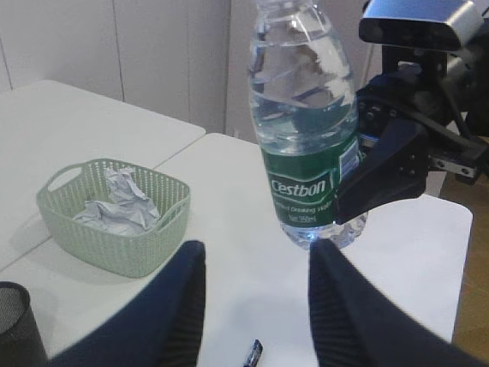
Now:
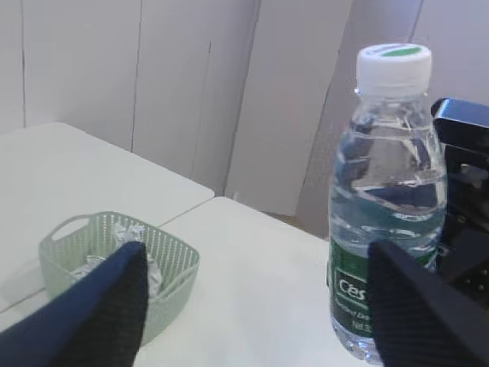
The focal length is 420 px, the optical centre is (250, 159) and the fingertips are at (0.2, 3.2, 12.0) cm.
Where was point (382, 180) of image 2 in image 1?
[289, 86]
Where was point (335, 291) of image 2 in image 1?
[272, 193]
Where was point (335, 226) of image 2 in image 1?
[261, 139]
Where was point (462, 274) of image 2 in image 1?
[388, 161]
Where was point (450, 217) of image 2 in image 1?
[378, 112]
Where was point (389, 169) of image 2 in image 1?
[293, 76]
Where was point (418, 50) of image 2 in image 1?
out of view
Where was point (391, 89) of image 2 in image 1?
out of view
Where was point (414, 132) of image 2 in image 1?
[310, 33]
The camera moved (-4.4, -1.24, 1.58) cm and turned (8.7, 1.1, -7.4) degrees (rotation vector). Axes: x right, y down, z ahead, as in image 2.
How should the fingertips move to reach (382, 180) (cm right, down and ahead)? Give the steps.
Same point in image 1: (289, 86)
Lens distortion: small
With the camera's turn undone = (289, 86) rotated by (-8.7, -1.1, 7.4) degrees = (285, 155)
Disparity in x = 285 − 382 = -97 px
Pixels from centre = 285 − 250 = 35 px
Depth = (focal length × move right − pixels from centre × move ahead) ÷ disparity = (420 × (-4.4) − 35 × 1.58) ÷ (-97) = (-1848 − 55.3) ÷ (-97) = -1903.3 ÷ (-97) = 19.6 cm
Right of the camera = (x − centre x) × depth ÷ focal length = (382 − 250) × 19.6 ÷ 420 = 6.2 cm
Down from the camera = (y − centre y) × depth ÷ focal length = (180 − 159) × 19.6 ÷ 420 = 1.0 cm
From the fingertips = (right, down, depth) − fingertips = (6.2, 1.0, 19.6) − (0.2, 3.2, 12.0) = (6.0, -2.2, 7.6) cm
Between the fingers? no
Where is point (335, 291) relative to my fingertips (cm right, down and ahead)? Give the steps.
Same point in image 1: (272, 193)
Lens distortion: small
With the camera's turn undone = (272, 193) rotated by (-8.7, -1.1, 7.4) degrees = (256, 260)
Disparity in x = 256 − 335 = -79 px
Pixels from centre = 256 − 250 = 6 px
Depth = (focal length × move right − pixels from centre × move ahead) ÷ disparity = (420 × (-4.4) − 6 × 1.58) ÷ (-79) = (-1848 − 9.48) ÷ (-79) = -1857.48 ÷ (-79) = 23.5 cm
Right of the camera = (x − centre x) × depth ÷ focal length = (335 − 250) × 23.5 ÷ 420 = 4.8 cm
Down from the camera = (y − centre y) × depth ÷ focal length = (291 − 159) × 23.5 ÷ 420 = 7.4 cm
From the fingertips = (right, down, depth) − fingertips = (4.8, 7.4, 23.5) − (0.2, 3.2, 12.0) = (4.6, 4.2, 11.5) cm
Between the fingers? no
